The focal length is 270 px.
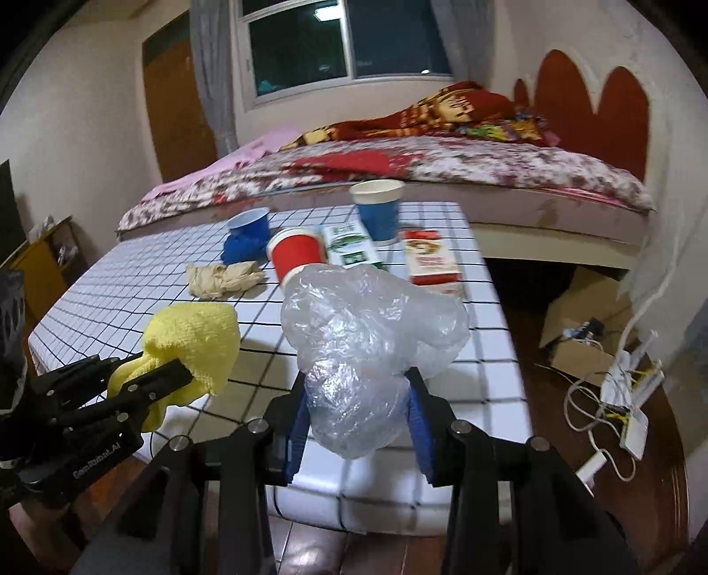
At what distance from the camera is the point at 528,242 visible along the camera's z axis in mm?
594

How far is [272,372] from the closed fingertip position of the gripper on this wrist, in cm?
12.5

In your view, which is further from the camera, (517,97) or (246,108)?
(246,108)

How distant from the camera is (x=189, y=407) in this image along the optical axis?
200mm

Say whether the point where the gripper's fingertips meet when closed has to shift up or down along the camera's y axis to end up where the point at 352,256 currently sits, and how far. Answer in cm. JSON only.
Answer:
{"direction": "up", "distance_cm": 8.8}

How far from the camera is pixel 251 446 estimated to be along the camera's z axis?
0.219ft

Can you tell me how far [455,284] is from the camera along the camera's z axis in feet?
0.819

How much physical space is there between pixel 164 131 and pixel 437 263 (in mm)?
2925

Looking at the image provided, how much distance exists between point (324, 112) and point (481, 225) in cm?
170.8

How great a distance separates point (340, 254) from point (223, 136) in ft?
7.073

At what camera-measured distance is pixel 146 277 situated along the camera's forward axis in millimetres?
441

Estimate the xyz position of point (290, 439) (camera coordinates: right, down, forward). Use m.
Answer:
(-0.020, 0.040, 0.072)

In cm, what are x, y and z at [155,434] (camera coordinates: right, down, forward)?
(-18.2, 11.8, 17.6)

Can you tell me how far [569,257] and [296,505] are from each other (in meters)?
0.831

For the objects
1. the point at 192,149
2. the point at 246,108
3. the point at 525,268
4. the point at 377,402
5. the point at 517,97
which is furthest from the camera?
the point at 192,149

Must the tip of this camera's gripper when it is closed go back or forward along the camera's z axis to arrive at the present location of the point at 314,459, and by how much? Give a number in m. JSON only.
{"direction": "forward", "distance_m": 0.029}

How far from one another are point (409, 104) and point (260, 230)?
1773 millimetres

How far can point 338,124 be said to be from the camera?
1335 mm

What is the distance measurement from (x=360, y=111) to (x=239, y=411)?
6.738 feet

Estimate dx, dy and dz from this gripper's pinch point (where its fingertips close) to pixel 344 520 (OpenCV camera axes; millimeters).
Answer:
(-9, 102, 4)

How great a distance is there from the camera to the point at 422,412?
3.39 inches

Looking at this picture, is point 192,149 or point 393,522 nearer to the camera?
point 393,522

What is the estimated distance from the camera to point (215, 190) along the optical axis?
65.0 cm

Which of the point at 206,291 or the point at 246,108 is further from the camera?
the point at 246,108

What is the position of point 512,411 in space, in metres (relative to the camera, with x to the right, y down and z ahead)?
(0.111, 0.076, 0.161)

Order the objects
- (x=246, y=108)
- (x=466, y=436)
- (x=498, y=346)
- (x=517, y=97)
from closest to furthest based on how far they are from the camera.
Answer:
(x=466, y=436)
(x=498, y=346)
(x=517, y=97)
(x=246, y=108)

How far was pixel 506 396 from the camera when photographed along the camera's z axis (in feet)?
0.562
